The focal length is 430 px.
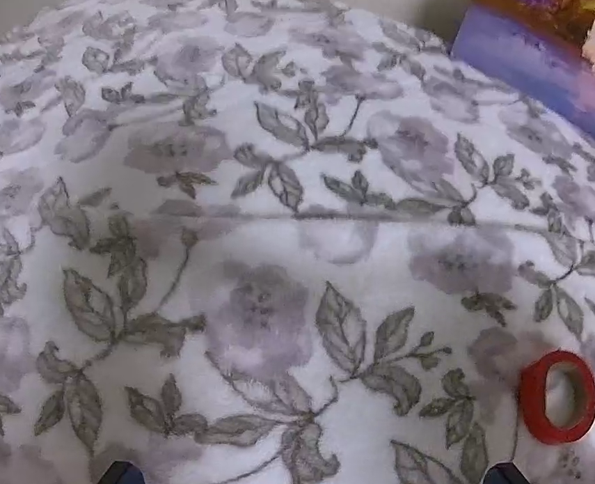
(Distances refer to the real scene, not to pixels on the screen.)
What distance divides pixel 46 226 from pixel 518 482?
28.8cm

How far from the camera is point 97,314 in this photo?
0.23m

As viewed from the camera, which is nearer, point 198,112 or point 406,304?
point 406,304

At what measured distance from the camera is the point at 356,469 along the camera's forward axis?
0.624 ft

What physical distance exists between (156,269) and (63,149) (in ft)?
0.49

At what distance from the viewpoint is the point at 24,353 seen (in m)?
0.21

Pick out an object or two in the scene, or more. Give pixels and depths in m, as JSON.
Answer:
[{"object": "tape roll", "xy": [560, 395], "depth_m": 0.217}]

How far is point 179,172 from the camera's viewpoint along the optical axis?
28.5 centimetres

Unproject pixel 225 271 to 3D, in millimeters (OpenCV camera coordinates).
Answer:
(-41, 16, 244)

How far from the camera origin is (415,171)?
0.30m

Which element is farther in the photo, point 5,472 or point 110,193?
point 110,193

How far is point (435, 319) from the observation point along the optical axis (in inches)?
9.40

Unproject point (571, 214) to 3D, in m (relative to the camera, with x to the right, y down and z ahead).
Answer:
(0.221, -0.035, 0.300)

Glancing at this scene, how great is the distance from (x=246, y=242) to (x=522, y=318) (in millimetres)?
178

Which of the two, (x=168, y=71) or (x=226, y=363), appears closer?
(x=226, y=363)

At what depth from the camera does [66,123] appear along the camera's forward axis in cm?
31.5

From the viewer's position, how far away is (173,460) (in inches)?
7.33

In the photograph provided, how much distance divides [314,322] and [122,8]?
0.45 m
